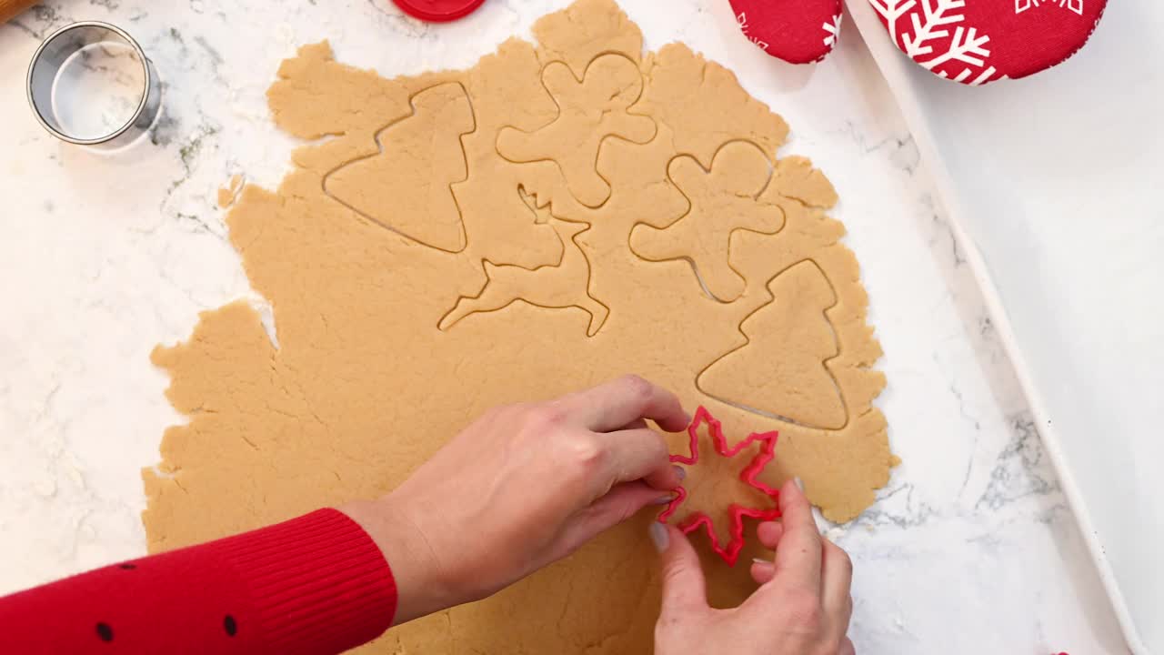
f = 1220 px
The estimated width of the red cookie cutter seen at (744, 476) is 5.9 centimeters.
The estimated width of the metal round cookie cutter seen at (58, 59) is 6.0 centimeters.
